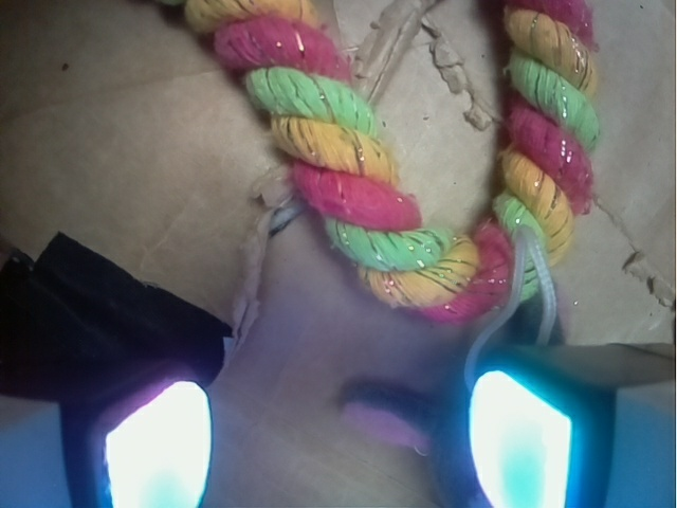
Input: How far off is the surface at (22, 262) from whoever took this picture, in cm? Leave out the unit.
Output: 8
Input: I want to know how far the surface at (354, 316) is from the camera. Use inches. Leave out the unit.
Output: 3
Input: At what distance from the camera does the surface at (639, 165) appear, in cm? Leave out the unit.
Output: 8
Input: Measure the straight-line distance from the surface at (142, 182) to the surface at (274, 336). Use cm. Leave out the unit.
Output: 5
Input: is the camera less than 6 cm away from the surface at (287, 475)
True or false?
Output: false
